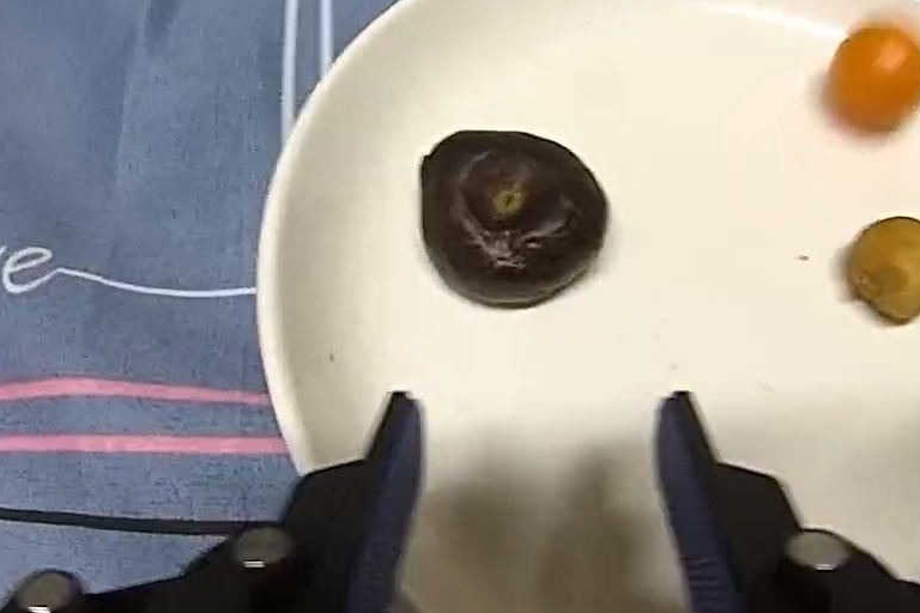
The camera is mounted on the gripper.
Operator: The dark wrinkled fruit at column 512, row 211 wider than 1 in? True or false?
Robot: true
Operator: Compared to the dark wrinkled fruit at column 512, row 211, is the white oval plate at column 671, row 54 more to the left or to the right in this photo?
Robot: right
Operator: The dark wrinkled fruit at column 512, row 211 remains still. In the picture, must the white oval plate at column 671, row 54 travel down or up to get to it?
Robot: down
